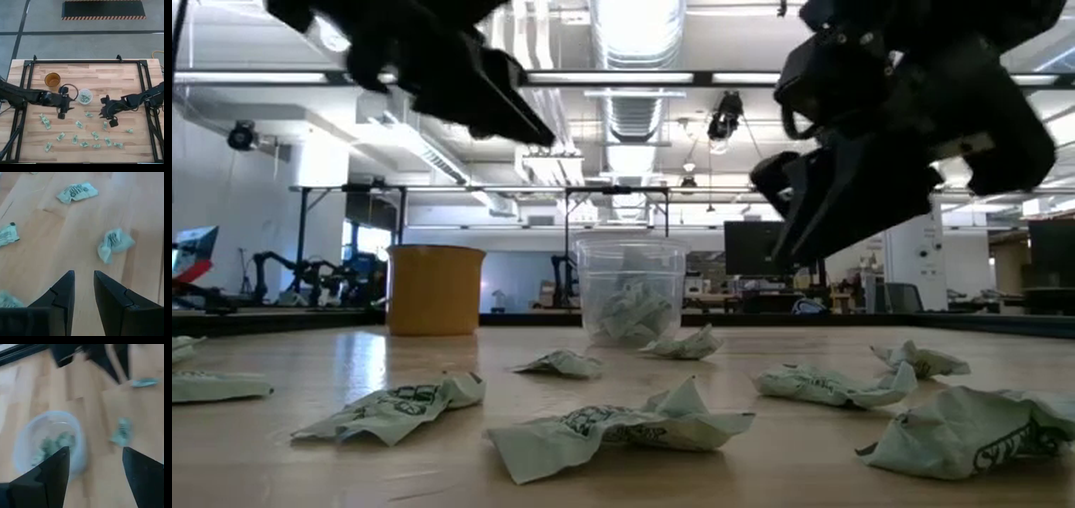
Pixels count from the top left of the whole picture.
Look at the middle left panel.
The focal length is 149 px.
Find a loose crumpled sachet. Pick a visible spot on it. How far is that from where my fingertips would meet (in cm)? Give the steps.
Where the fingertips would meet: pixel (87, 278), depth ≈ 10.9 cm
Loose crumpled sachet: pixel (114, 243), depth ≈ 17.9 cm
Forward = object depth - fingertip depth = 17.9 - 10.9 = 7.0 cm
Right of the fingertips ≈ 4.0 cm
Down from the fingertips ≈ -3.0 cm
Distance = sqrt(forward^2 + right^2 + down^2) = sqrt(7.0^2 + 4.0^2 + (-3.0)^2) = 8.6 cm
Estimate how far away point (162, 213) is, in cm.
21.0
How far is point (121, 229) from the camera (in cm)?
19.4
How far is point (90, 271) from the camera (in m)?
0.17
